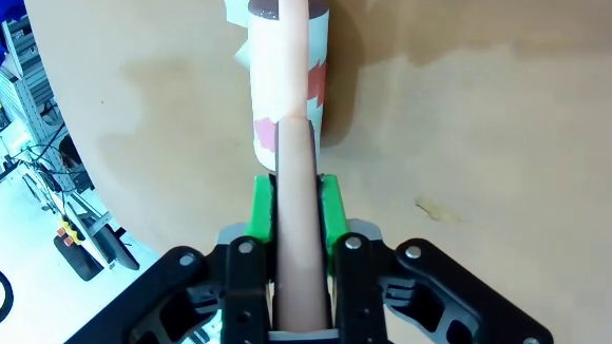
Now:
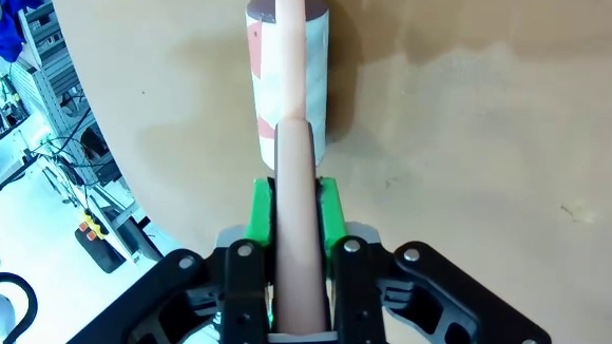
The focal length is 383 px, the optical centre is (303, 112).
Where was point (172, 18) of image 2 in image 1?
[121, 46]
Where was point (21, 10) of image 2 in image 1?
[5, 21]
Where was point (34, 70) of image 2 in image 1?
[15, 79]
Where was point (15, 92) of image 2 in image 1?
out of view
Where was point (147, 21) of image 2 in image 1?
[103, 47]
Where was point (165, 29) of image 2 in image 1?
[116, 54]
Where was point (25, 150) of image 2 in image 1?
[6, 156]
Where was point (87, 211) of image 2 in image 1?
[64, 217]
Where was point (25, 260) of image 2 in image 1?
[5, 265]
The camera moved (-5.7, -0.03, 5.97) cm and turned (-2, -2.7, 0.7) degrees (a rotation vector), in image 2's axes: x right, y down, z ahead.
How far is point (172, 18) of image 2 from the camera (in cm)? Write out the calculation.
Match in image 1: (121, 46)
Lens distortion: too large to triangulate
Depth by eye ≈ 27.8 cm
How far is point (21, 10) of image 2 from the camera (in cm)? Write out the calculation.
Match in image 1: (5, 21)
Lens distortion: too large to triangulate
Depth by eye ≈ 99.4 cm
